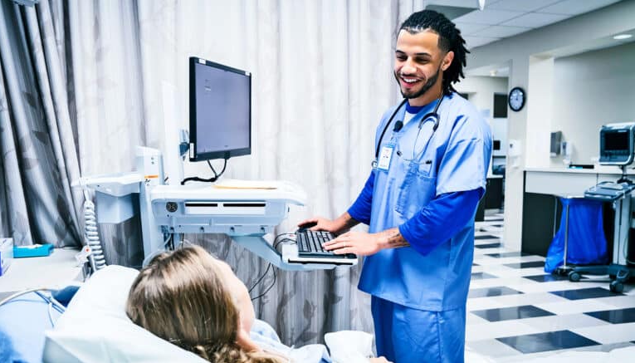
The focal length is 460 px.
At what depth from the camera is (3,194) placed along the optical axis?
1742 millimetres

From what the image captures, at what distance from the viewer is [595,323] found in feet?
9.42

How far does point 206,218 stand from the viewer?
1480mm

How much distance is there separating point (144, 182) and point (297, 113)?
0.79 m

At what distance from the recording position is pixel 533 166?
5010mm

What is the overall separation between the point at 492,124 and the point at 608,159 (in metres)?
4.34

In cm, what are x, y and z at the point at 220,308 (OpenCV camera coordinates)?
(-17, 22, 81)

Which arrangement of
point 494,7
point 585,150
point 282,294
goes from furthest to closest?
point 585,150 → point 494,7 → point 282,294

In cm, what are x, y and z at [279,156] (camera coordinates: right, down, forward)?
(-17, -11, 208)

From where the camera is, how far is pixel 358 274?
2.18 metres

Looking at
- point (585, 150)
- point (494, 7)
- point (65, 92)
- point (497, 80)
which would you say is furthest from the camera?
point (497, 80)

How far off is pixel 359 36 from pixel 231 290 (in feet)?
5.13

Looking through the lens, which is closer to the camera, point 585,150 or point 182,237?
point 182,237

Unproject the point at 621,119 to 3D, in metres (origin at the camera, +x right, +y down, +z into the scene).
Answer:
(3.64, -0.75, 5.54)

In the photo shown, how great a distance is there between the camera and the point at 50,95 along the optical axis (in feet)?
5.66

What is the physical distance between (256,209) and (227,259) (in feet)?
2.23

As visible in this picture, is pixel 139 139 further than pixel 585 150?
No

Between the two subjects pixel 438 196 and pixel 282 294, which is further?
pixel 282 294

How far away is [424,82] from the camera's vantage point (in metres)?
1.47

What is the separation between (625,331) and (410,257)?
6.76 ft

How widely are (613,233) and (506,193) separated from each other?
1.31 meters

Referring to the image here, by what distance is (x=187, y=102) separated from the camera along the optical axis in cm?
198

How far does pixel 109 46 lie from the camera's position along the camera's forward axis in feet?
6.05
